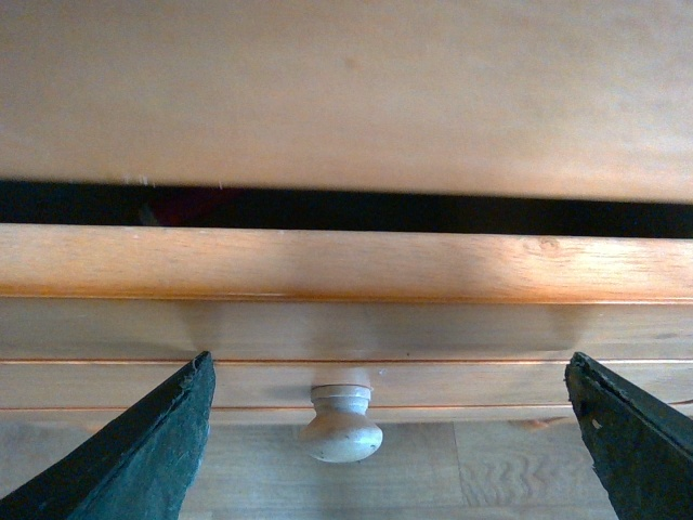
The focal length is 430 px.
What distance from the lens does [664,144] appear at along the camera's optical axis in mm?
65

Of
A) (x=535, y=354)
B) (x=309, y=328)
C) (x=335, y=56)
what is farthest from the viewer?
(x=535, y=354)

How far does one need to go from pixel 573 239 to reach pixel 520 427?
0.427 m

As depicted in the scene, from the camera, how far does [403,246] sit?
0.069m

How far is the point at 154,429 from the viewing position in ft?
0.237

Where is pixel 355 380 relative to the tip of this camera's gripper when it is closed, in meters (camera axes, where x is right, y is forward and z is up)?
(-0.005, 0.022, -0.010)

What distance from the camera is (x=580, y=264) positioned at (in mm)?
73

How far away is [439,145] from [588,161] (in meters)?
0.024

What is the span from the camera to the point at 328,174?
6.6cm

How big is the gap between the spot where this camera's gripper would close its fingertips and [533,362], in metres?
0.039

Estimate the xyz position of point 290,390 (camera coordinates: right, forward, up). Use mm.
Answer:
(-17, 130, -38)

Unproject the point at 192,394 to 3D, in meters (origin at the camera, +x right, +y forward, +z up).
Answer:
(-0.030, 0.082, -0.025)

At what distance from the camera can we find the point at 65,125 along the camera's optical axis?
63 millimetres

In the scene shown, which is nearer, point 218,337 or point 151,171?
point 151,171

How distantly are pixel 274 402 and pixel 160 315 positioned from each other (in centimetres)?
7.5

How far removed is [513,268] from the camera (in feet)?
0.234

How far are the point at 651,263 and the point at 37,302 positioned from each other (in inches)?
4.06

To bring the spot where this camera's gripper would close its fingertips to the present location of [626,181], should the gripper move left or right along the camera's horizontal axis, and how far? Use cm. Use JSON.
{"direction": "right", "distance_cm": 3.7}

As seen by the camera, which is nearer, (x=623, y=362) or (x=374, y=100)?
(x=374, y=100)

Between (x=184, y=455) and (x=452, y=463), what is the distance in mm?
394

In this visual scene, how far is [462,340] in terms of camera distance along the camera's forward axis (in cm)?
8.9

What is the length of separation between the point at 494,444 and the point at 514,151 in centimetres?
43.2

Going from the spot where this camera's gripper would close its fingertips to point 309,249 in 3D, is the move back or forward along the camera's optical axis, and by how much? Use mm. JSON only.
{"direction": "back", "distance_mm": 32}

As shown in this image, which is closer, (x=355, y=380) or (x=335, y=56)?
(x=335, y=56)

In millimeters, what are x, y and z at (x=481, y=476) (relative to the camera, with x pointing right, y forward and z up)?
(130, 416, -205)

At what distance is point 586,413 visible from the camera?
9.0cm

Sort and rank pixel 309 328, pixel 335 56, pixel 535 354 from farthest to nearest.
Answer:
pixel 535 354, pixel 309 328, pixel 335 56
